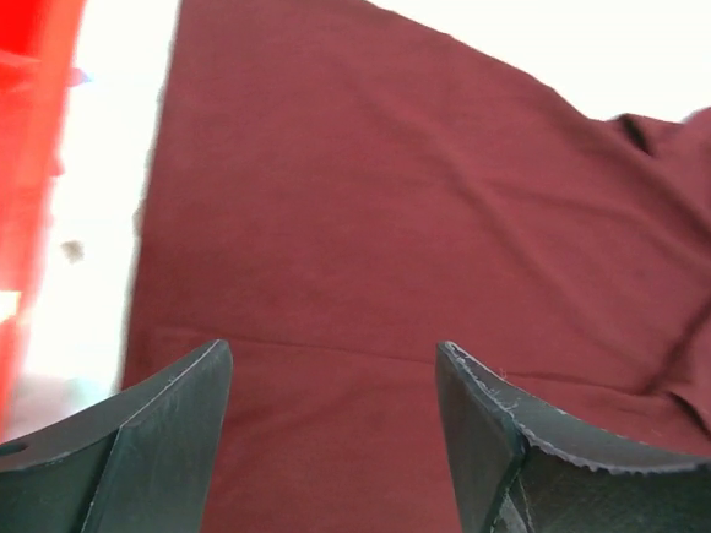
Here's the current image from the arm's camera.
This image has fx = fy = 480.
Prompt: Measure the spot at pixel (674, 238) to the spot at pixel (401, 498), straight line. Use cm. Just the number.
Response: 34.5

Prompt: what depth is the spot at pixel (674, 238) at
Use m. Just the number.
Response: 0.427

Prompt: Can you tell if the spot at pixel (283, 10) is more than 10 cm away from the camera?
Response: yes

